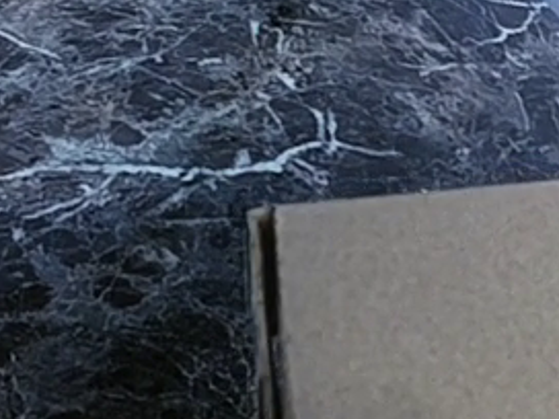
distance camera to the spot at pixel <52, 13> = 35 centimetres
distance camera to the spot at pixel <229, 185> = 33 centimetres
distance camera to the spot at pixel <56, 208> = 28 centimetres
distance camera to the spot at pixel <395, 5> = 51 centimetres
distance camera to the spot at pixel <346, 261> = 8 centimetres
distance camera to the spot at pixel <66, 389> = 24 centimetres
